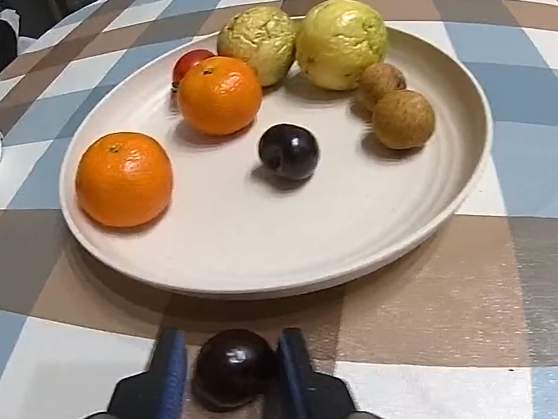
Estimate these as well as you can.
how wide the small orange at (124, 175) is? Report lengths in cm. 4.1 centimetres
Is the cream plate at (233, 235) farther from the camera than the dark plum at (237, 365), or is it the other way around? the cream plate
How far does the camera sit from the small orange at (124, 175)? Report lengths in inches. 6.6 inches
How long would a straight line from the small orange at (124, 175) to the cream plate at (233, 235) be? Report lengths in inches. 2.0 inches
